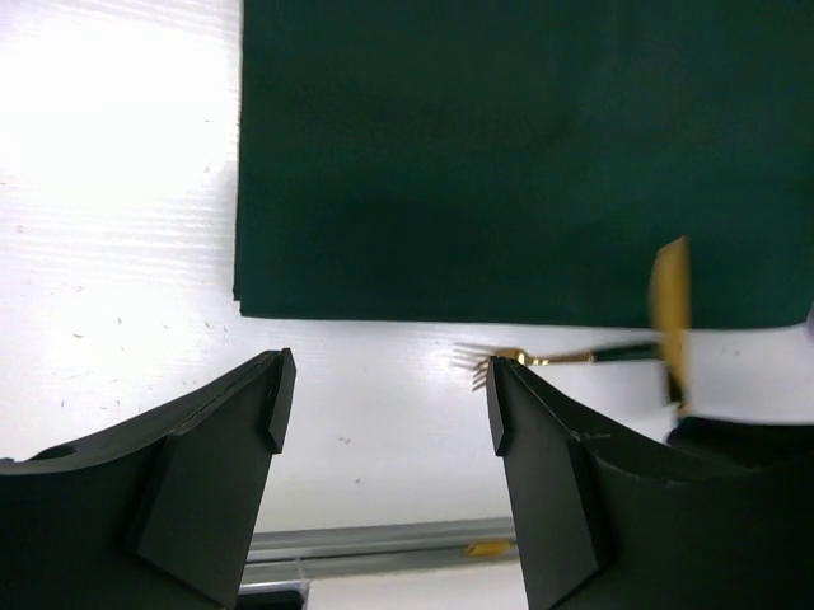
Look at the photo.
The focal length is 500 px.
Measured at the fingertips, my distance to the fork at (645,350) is 333 millimetres.
